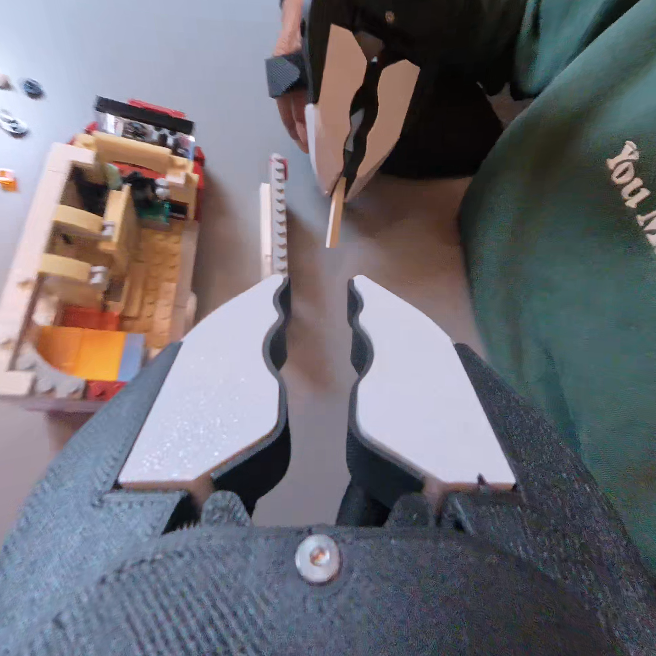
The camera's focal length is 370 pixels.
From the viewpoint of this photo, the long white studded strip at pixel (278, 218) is 22 cm away.
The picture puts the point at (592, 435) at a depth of 24 cm.
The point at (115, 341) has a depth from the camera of 16 cm.
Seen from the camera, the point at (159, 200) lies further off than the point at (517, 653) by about 15 cm.
